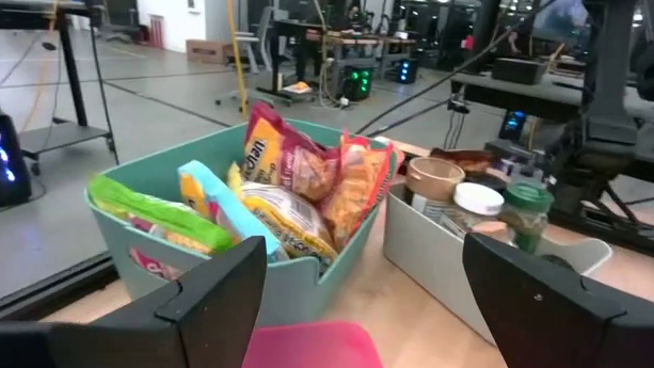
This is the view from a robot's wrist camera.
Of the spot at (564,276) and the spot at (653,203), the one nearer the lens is the spot at (564,276).
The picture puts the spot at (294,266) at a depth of 20cm.
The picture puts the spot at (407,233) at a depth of 36cm.
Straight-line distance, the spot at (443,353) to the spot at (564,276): 26cm.
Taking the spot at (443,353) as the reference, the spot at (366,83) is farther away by 450cm.
